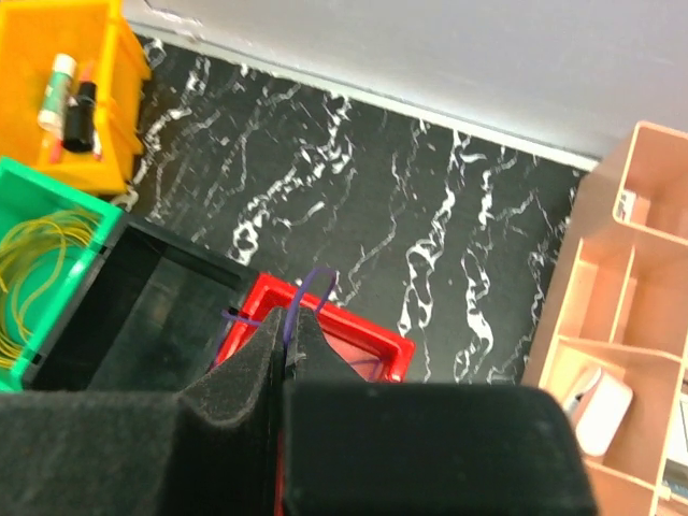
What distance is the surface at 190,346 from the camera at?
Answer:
39 centimeters
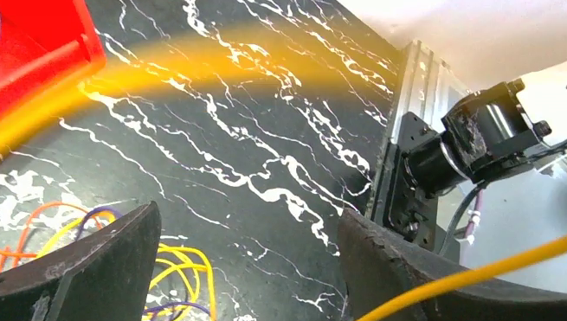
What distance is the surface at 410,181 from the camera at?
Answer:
46 centimeters
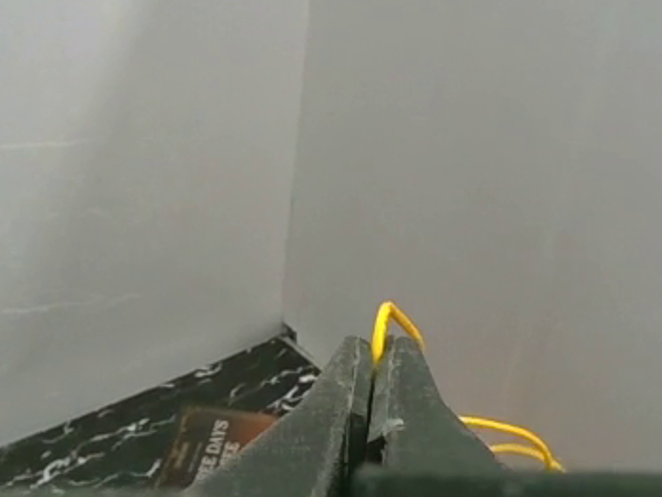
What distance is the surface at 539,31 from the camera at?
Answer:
76 centimeters
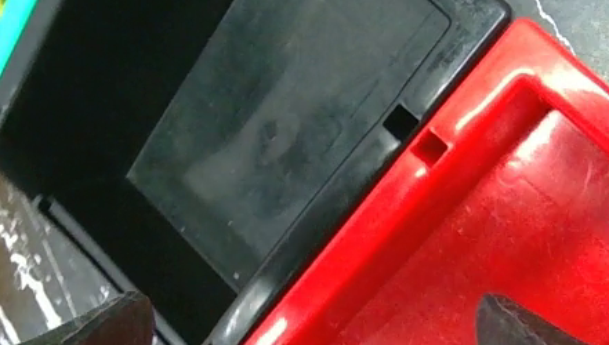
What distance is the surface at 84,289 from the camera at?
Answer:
31 centimeters
